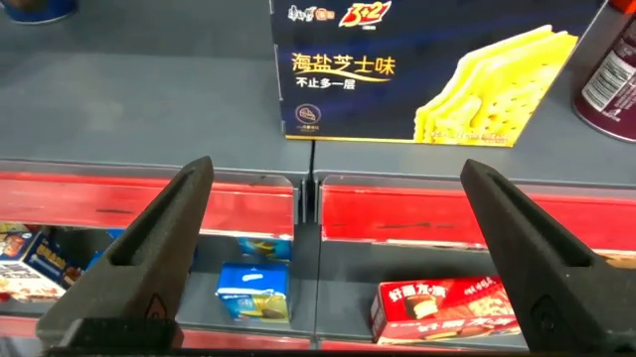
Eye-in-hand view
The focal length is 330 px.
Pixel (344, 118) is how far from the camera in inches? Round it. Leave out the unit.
8
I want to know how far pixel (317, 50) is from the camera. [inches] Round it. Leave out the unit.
7
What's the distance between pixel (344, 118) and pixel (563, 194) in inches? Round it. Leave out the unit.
6
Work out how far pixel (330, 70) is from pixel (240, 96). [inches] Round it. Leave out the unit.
4
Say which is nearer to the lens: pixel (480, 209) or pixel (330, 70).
pixel (480, 209)
